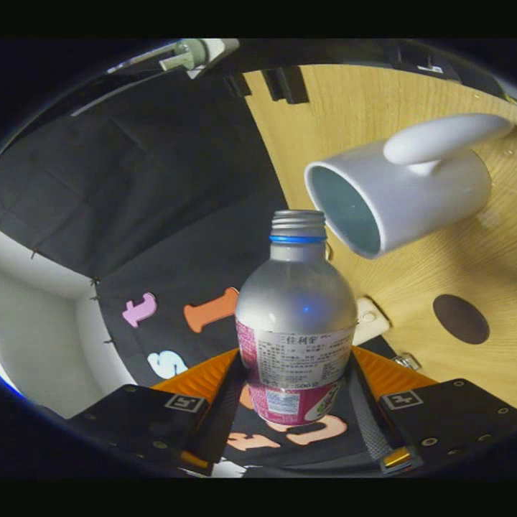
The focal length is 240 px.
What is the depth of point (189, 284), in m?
0.972
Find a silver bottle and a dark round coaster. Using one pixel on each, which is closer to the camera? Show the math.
Silver bottle: at (295, 317), depth ≈ 9.8 cm
Dark round coaster: at (461, 319), depth ≈ 20.9 cm
Depths: 9.8 < 20.9
Answer: silver bottle
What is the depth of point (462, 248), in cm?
15.9
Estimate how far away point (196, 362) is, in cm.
87.9
